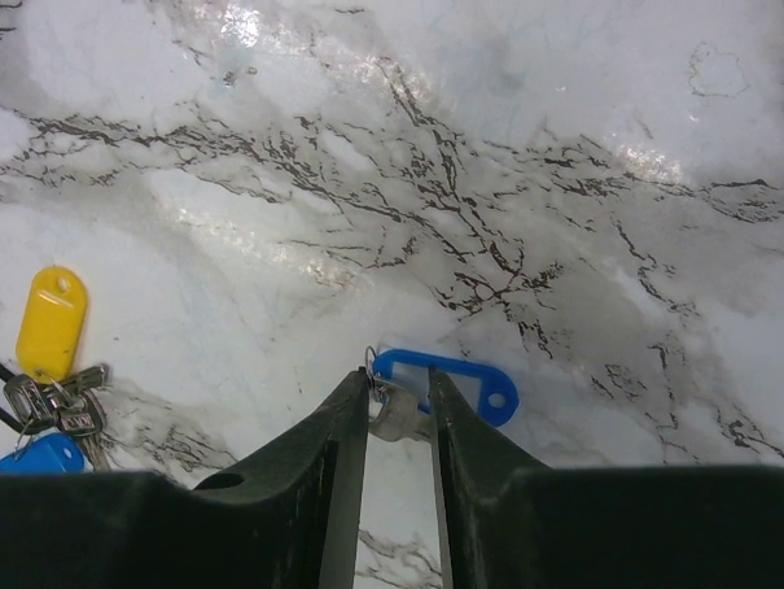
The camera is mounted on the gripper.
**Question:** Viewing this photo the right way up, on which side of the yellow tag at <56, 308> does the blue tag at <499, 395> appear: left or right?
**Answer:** right

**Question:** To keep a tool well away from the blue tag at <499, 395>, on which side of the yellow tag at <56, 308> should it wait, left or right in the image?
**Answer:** left

